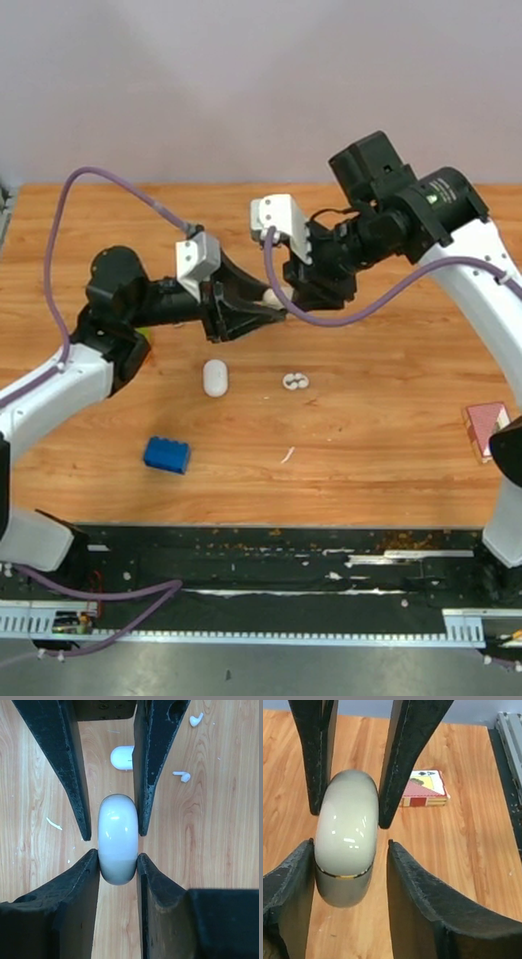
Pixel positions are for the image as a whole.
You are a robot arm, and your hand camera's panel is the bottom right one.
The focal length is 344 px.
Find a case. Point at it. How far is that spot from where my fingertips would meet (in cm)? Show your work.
Where the fingertips would meet: pixel (351, 847), depth: about 14.9 cm
Case: pixel (349, 835), depth: about 11.9 cm
Ahead = object depth - fingertip depth = 11.9 - 14.9 = -3.0 cm
Right of the fingertips: about -0.1 cm
Down from the fingertips: about -0.7 cm
Distance = sqrt(ahead^2 + right^2 + down^2) = sqrt((-3.0)^2 + (-0.1)^2 + (-0.7)^2) = 3.1 cm
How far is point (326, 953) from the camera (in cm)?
38.6
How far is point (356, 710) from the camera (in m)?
0.784
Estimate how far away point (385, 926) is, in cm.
40.9
